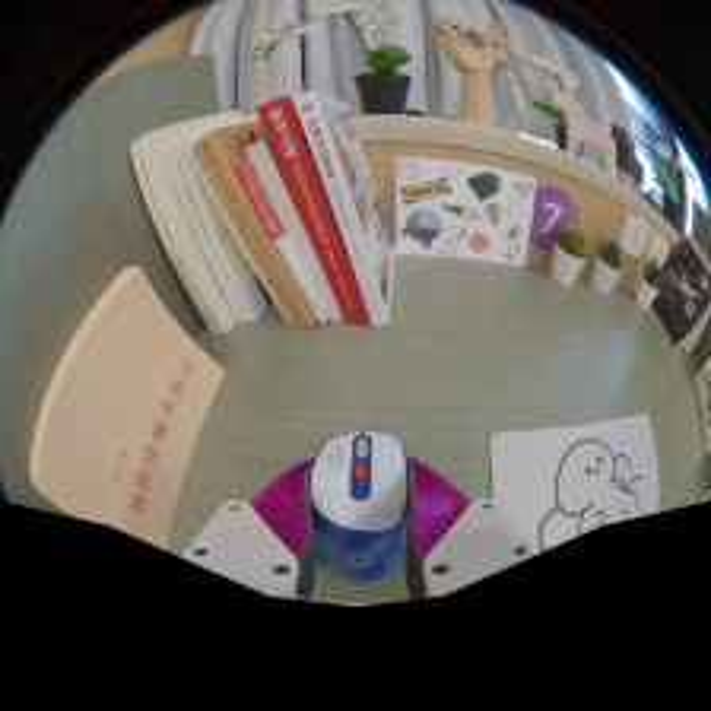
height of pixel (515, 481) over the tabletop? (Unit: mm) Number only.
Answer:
0
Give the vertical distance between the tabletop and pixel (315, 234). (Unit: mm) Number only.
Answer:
112
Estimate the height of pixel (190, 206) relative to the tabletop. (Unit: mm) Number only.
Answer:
162
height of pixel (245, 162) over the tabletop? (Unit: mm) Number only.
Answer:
189
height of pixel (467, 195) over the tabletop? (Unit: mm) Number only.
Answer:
100
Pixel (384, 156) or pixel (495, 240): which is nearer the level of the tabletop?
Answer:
pixel (495, 240)
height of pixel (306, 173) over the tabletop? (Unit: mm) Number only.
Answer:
169
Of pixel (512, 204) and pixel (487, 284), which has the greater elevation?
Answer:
pixel (512, 204)
